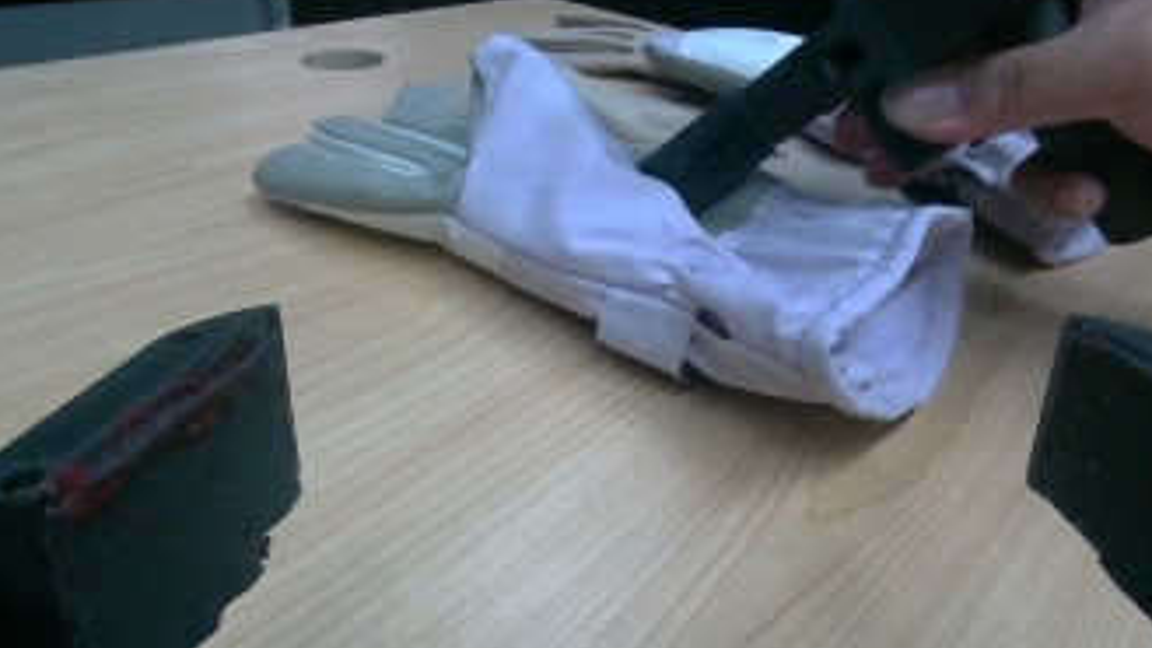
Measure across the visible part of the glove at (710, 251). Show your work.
Physical size: about 20.9 cm
Opposite edges: (375, 123), (950, 344)
Size in the image = sqrt((950 - 375)^2 + (344 - 123)^2) = 616 px
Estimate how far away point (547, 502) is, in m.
0.174
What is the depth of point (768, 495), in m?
0.180
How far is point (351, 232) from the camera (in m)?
0.276
